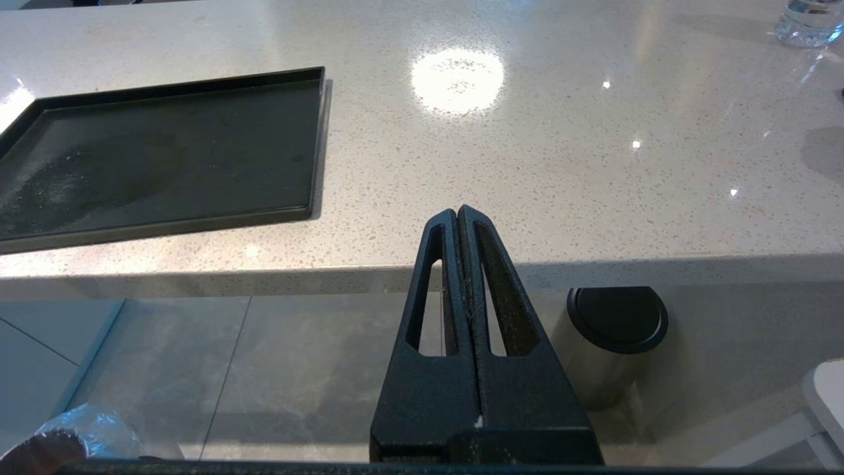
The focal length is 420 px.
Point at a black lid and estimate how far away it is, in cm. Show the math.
Position in the image: (616, 314)
Edge pixels: (571, 321), (667, 319)
Apparent size = sqrt((667 - 571)**2 + (321 - 319)**2) = 96 px
Real size ~ 18.1 cm
Distance = focal length * real size / apparent size = 420 * 18.1 / 96 = 79.2 cm
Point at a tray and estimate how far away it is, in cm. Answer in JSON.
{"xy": [145, 162], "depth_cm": 41.3}
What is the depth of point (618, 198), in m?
0.35
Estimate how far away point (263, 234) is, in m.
0.34
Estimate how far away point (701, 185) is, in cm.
35.7
